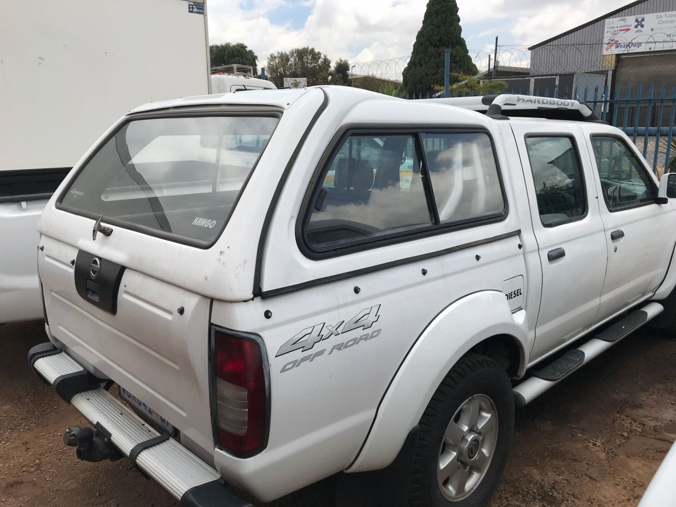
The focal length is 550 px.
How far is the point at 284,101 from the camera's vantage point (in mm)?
2098

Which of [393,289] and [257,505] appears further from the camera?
[257,505]

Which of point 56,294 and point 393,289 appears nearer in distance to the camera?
point 393,289

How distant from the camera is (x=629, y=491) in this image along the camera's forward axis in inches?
112

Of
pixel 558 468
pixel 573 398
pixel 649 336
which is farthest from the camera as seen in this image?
pixel 649 336

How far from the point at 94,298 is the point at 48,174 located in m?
2.86

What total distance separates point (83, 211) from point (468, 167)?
1872mm

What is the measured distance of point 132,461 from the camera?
2.08 meters

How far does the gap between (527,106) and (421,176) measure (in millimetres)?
1237

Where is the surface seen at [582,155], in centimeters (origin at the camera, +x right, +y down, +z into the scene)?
(152, -61, 339)

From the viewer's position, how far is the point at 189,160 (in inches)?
98.9

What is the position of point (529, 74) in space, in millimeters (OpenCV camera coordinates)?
(11724, -10969, 33469)

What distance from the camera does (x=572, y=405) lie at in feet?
12.3

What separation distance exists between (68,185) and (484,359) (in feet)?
7.53

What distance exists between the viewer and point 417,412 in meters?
2.14

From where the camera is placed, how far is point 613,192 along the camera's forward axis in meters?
3.64

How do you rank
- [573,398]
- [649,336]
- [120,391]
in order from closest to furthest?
1. [120,391]
2. [573,398]
3. [649,336]

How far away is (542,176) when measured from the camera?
120 inches

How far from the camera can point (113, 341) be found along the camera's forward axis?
2.28 meters

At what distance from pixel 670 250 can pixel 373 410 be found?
3320 millimetres

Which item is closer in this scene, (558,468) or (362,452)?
(362,452)

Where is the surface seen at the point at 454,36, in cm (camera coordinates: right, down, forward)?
(541, -1011, 2545)

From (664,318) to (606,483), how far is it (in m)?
2.27
